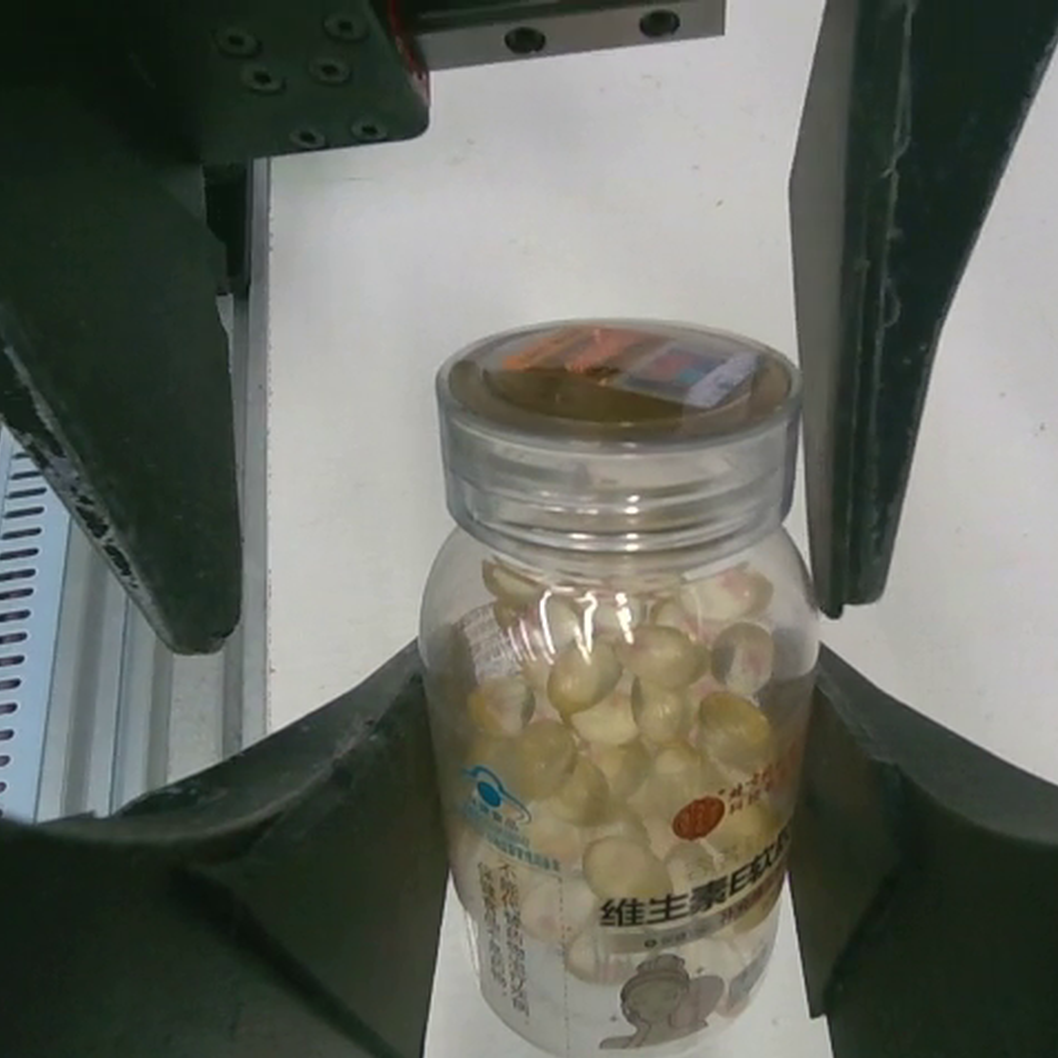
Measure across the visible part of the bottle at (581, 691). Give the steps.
Physical size ≈ 4.6 cm
Endpoints: (430, 691), (812, 691)
Apparent size = 812 − 430 = 382 px
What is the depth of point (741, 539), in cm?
8.9
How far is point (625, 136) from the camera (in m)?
0.564
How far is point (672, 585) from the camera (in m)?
0.089
